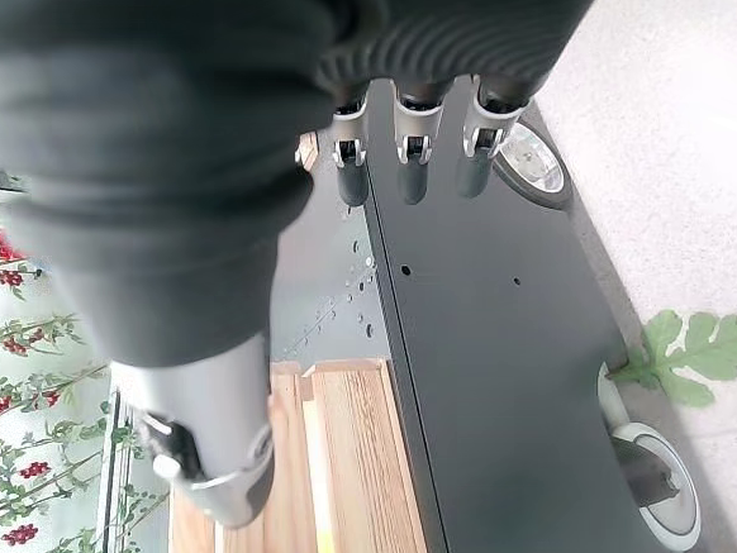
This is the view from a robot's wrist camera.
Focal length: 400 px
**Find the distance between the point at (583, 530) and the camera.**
The camera is separated from the point at (583, 530) by 34.3 centimeters.

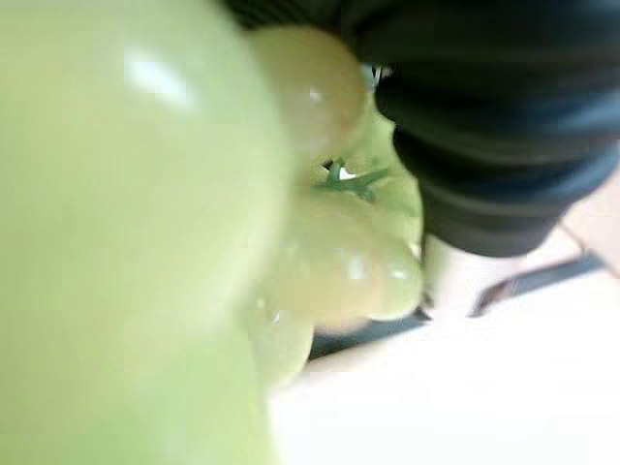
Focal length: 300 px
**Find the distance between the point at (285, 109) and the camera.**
The camera is separated from the point at (285, 109) by 6.7 centimeters.

